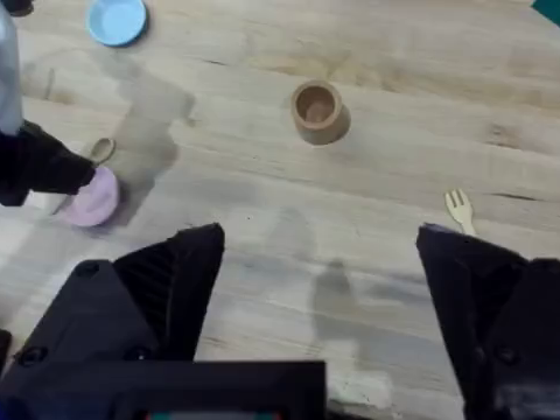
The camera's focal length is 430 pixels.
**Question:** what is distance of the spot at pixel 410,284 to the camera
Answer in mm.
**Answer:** Around 483 mm.

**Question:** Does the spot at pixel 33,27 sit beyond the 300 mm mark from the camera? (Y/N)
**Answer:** Y.

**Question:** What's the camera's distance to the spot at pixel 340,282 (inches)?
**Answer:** Around 19.5 in.

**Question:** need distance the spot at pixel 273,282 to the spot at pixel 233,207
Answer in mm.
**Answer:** Around 104 mm.

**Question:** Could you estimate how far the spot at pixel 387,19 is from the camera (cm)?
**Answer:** Around 53.1 cm.

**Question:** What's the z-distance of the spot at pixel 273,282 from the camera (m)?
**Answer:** Around 0.508 m.

